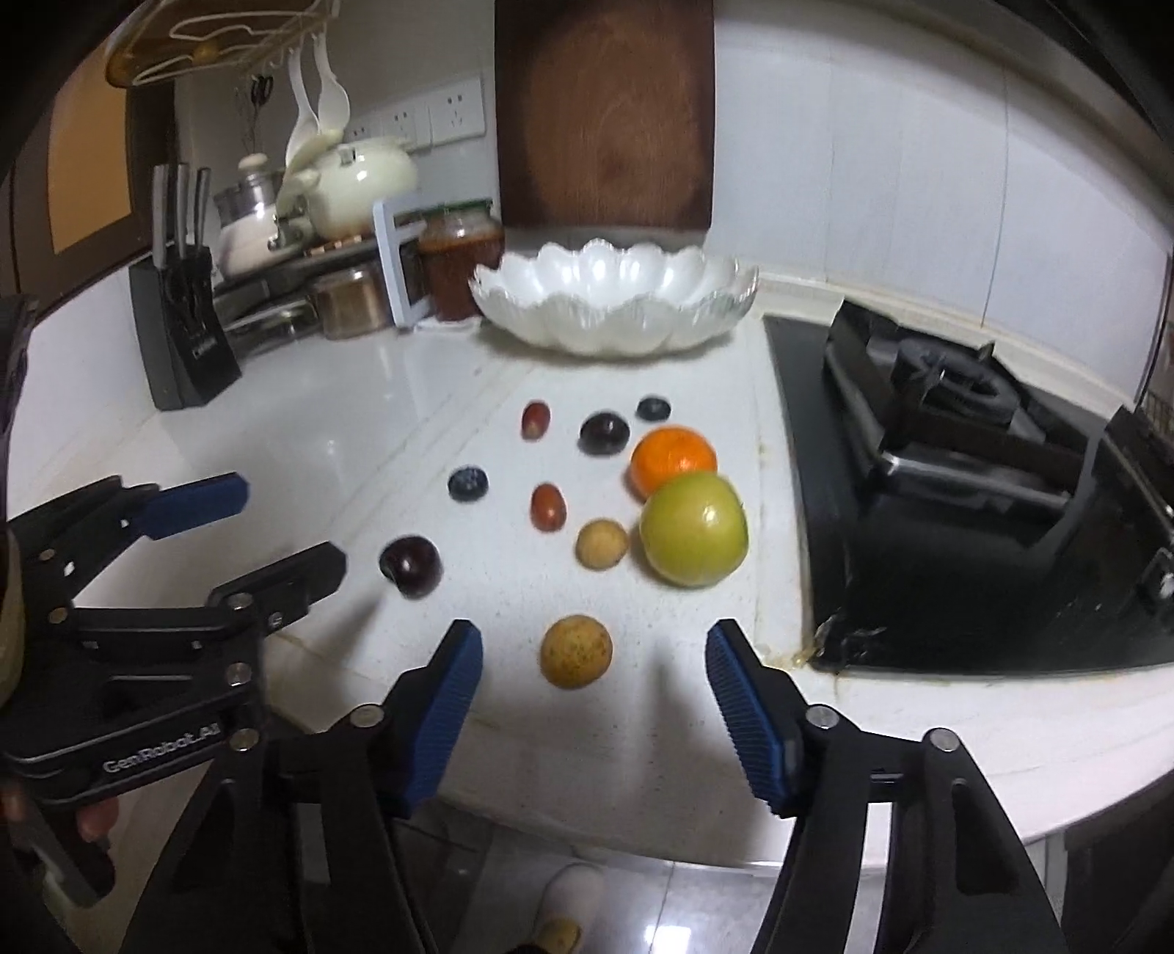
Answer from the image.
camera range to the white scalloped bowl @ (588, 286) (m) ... 0.500
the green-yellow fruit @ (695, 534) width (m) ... 0.043
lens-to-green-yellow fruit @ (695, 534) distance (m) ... 0.170
